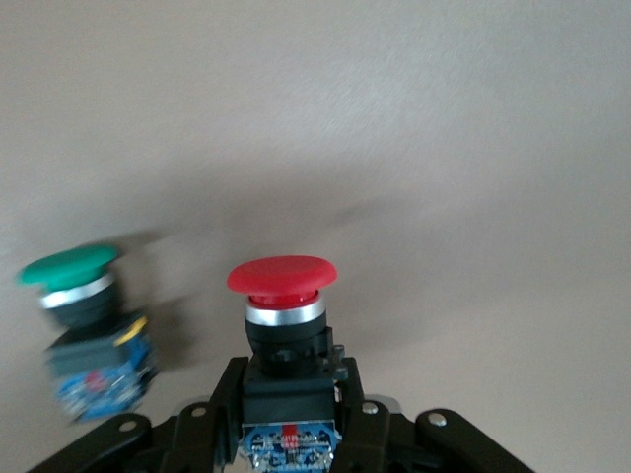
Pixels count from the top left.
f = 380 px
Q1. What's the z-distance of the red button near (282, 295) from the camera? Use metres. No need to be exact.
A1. 0.13

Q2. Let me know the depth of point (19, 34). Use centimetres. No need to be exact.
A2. 17

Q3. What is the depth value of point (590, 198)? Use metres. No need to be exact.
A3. 0.20

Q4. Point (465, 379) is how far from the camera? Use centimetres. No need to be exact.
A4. 22

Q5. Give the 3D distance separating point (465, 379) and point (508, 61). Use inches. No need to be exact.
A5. 7

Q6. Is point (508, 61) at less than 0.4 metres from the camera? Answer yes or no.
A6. Yes

